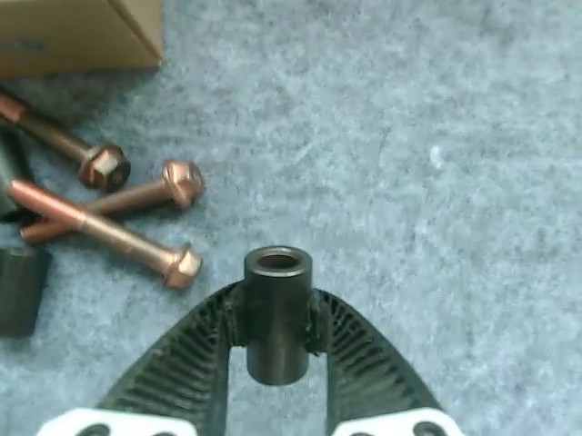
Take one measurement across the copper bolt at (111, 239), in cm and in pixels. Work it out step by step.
Real size ≈ 7.3 cm
Opposite edges: (14, 201), (196, 272)
Size in pixels = √((196 − 14)² + (272 − 201)²) = 195 px
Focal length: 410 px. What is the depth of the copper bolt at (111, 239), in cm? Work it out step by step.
Depth = focal length × real size / size in pixels = 410 × 7.3 / 195 = 15.3 cm
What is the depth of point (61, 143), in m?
0.162
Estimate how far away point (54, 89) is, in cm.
17.4
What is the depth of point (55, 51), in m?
0.154
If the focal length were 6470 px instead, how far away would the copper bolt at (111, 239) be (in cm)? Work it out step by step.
Depth = focal length × real size / size in pixels = 6470 × 7.3 / 195 = 242.2 cm
